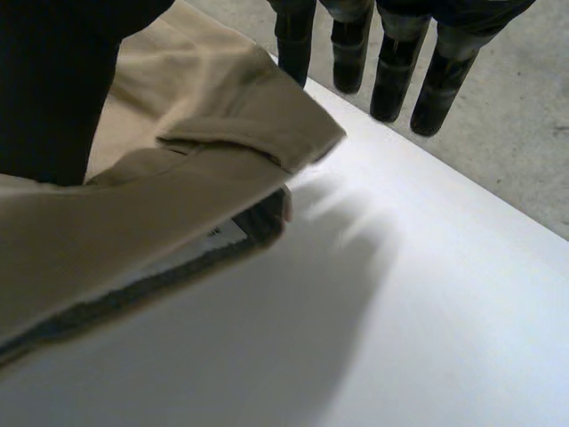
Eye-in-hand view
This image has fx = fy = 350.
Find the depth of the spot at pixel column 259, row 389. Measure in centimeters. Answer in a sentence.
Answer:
The camera is separated from the spot at pixel column 259, row 389 by 19.5 centimeters.
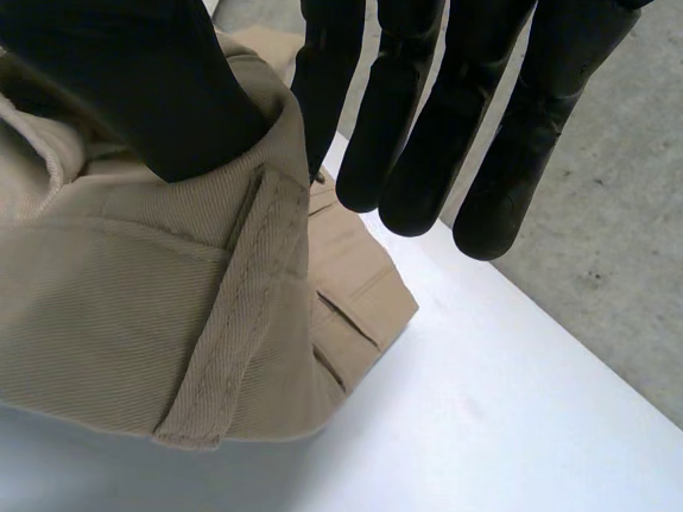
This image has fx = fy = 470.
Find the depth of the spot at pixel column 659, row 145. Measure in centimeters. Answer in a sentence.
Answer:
The camera is separated from the spot at pixel column 659, row 145 by 53.5 centimeters.
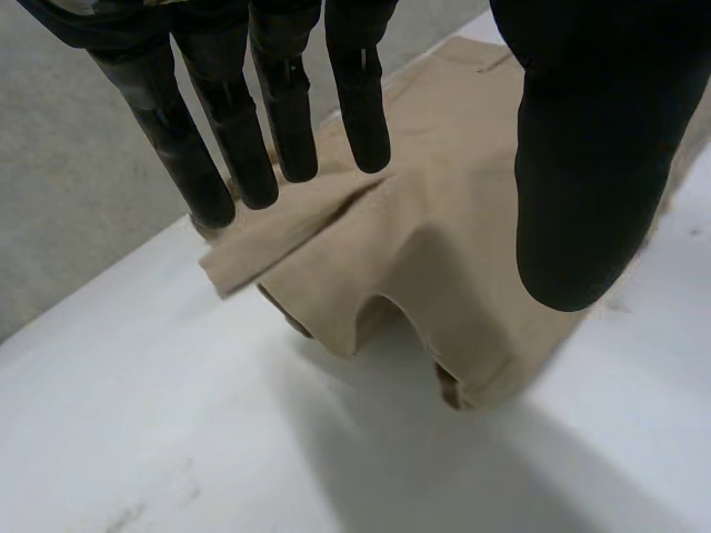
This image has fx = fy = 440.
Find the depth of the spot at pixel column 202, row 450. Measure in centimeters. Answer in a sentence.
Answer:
The camera is separated from the spot at pixel column 202, row 450 by 25.2 centimeters.
